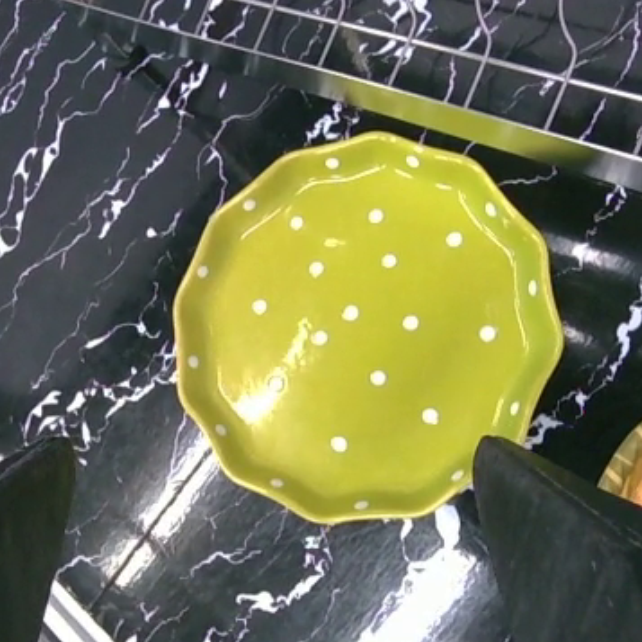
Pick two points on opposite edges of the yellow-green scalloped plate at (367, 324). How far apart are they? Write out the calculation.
Actual span ≈ 19.0 cm
Edge pixels: (215, 450), (514, 207)
Span in pixels = √((514 − 215)² + (450 − 207)²) = 385 px
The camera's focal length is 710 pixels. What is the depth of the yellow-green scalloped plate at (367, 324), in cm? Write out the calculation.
Distance from the camera = focal length × actual span / span in pixels = 710 × 19.0 / 385 = 35.0 cm
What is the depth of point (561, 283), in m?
0.343
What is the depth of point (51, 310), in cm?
44.0
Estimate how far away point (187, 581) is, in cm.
38.6
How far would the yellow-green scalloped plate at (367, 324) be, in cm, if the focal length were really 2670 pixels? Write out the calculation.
Distance from the camera = focal length × actual span / span in pixels = 2670 × 19.0 / 385 = 131.8 cm
